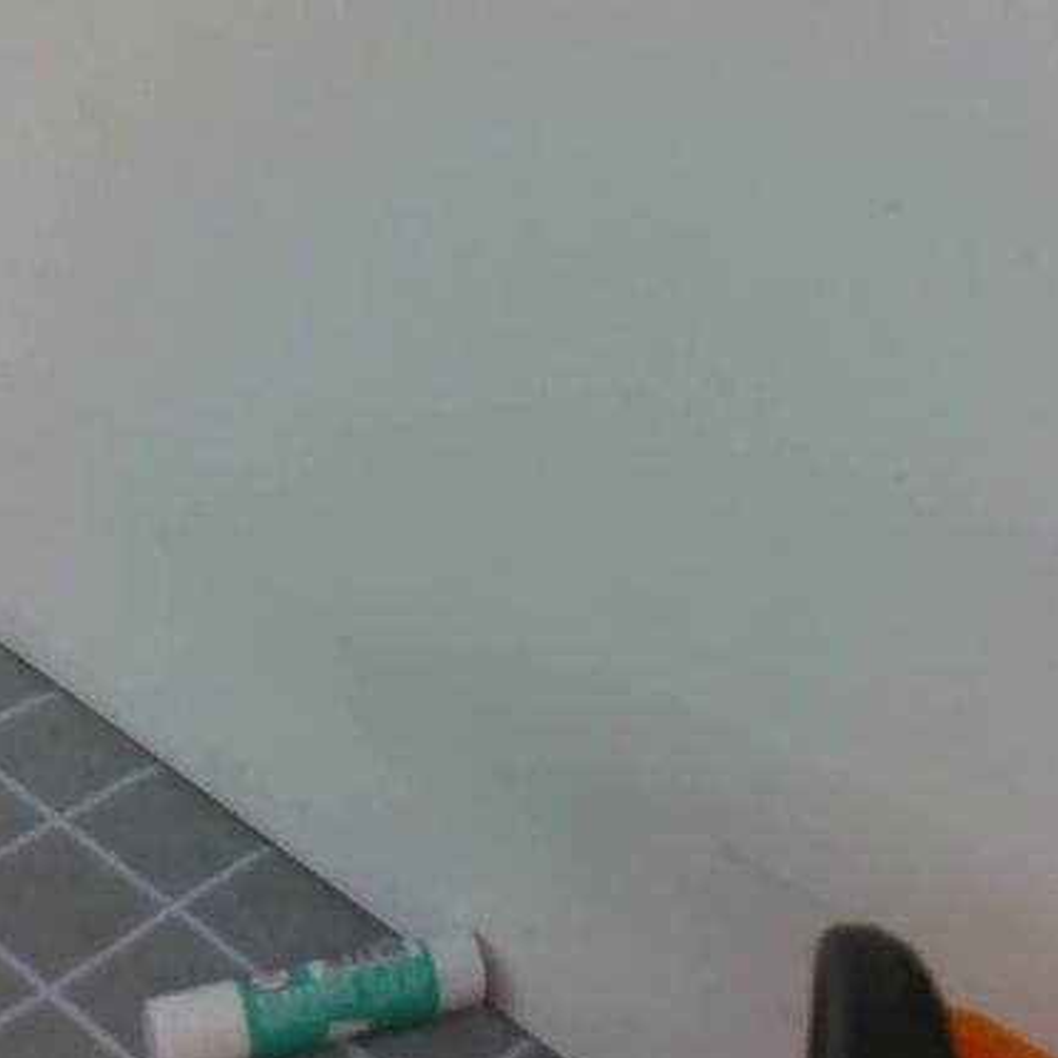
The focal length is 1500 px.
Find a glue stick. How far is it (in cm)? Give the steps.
Position in the image: (316, 1002)
Edges: (146, 1045), (483, 961)
Size in the image = √((483 - 146)² + (1045 - 961)²) = 347 px
Actual size ≈ 8.2 cm
Distance = focal length · actual size / size in the image = 1500 · 8.2 / 347 = 35.4 cm
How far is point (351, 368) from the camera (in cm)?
31.8
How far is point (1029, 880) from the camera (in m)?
0.269
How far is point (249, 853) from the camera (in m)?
0.402
